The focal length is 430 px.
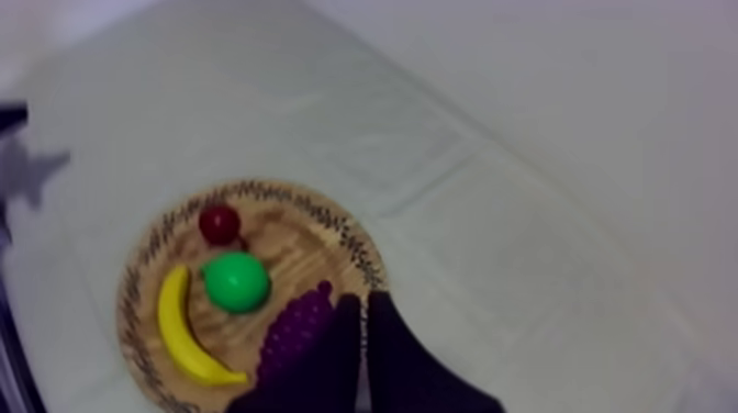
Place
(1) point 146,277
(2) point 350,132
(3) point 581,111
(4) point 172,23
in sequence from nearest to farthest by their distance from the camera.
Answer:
1. (1) point 146,277
2. (3) point 581,111
3. (2) point 350,132
4. (4) point 172,23

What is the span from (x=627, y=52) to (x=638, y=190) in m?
0.176

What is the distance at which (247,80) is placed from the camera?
61.7 cm

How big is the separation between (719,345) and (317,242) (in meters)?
0.575

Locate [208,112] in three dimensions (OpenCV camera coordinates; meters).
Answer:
(-0.252, -0.139, 0.574)

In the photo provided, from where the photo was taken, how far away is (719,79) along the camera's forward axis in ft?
1.074

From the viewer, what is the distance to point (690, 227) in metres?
0.430

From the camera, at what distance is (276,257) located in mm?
469

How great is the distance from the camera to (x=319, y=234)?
484 mm

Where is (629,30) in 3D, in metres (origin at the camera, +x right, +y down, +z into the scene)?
(0.274, -0.196, 0.382)

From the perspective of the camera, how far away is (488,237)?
1.674ft

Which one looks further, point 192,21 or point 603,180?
point 192,21

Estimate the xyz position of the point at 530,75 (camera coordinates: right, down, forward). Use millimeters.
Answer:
(195, -173, 512)

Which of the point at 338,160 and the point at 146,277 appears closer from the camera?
the point at 146,277

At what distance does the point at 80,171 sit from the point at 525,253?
0.618 meters

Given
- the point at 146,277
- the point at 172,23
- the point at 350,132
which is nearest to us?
the point at 146,277

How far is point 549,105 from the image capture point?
0.514 metres

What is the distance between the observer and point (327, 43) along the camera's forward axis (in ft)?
2.227

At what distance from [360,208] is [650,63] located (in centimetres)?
38.3

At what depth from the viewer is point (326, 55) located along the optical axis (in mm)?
661

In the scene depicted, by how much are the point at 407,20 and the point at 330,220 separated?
13.44 inches

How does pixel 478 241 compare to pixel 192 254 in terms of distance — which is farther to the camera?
pixel 478 241

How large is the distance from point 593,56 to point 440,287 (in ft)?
1.066
